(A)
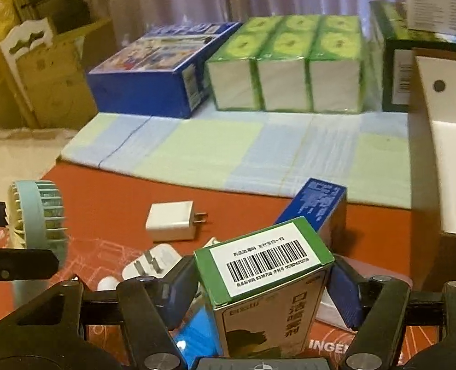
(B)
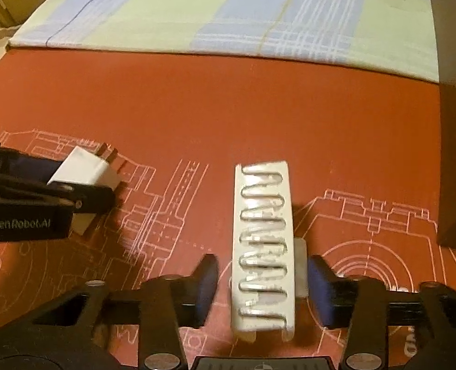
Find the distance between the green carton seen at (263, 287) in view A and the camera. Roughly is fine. It's 4 in away.
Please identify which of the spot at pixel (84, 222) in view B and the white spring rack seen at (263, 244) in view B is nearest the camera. The white spring rack seen at (263, 244) in view B is in front.
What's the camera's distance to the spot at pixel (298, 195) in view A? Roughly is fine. That's 12 in.
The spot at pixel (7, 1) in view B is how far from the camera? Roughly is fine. Somewhere near 40 in.
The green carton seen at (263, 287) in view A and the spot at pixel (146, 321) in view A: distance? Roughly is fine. Just about 2 in.
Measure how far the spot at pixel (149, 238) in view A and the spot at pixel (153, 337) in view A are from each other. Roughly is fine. Estimated: 13 in.
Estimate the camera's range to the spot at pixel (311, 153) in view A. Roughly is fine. Close to 18 in.
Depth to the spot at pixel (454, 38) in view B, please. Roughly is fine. Maybe 7 in.
